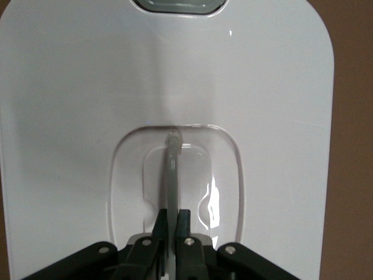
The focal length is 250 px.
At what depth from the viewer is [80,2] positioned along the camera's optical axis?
17.1cm

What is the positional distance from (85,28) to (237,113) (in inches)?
5.14

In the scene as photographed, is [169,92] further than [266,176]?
No

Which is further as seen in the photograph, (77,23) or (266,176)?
(266,176)

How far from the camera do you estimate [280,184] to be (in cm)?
21.5

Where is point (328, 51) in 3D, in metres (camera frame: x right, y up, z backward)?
(0.116, 0.073, -0.198)

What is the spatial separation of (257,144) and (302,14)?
0.11 meters

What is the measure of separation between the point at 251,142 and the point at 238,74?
0.06m

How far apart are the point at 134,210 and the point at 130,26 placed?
0.467 feet

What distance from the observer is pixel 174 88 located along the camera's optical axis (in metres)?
0.19

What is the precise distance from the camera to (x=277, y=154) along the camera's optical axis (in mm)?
210

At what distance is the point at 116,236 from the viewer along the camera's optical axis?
0.20m

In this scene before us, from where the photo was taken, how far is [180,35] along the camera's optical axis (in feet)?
0.60

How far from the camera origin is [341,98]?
23.6cm

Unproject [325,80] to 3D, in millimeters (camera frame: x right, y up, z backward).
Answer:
(116, 50, -202)

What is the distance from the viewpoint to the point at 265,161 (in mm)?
210

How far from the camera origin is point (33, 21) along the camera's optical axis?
0.17 meters

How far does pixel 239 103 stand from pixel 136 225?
0.430 ft

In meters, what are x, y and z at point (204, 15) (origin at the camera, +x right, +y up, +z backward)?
(0.013, 0.093, -0.181)

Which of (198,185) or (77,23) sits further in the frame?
(198,185)

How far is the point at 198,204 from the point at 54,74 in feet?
0.49
